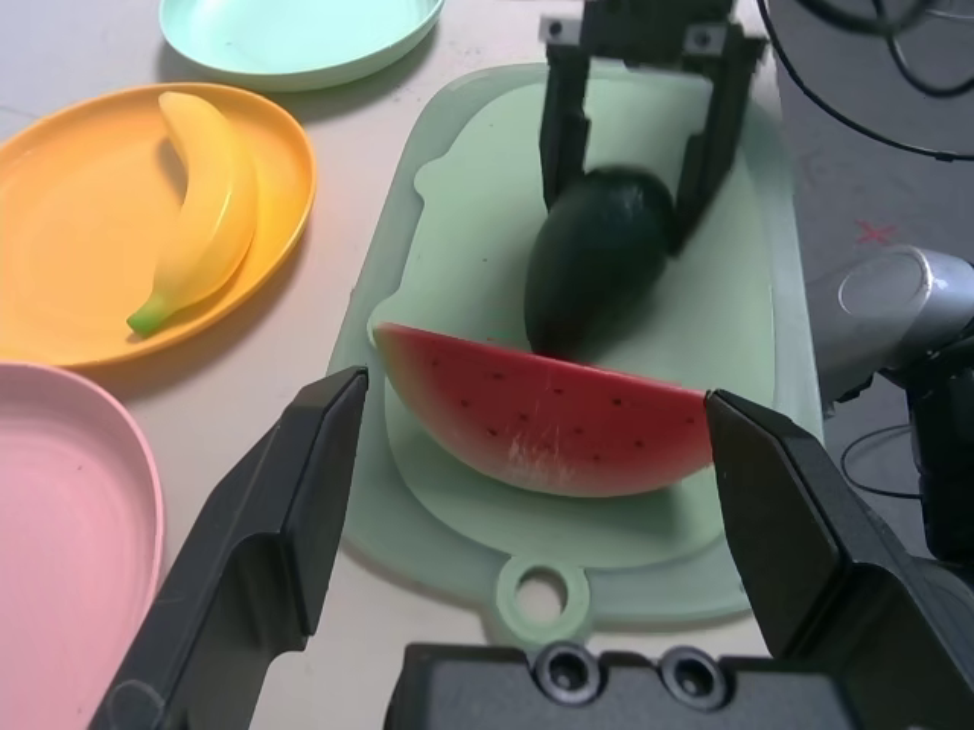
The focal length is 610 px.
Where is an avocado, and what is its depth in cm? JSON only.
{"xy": [606, 239], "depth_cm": 24.7}
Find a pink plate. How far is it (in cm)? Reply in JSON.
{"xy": [79, 479], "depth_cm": 24.7}
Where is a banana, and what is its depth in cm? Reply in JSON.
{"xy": [207, 247], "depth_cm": 28.7}
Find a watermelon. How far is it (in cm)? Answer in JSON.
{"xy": [542, 425], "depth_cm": 20.2}
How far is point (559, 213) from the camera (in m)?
0.262
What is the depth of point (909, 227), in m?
1.276
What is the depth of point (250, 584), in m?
0.077
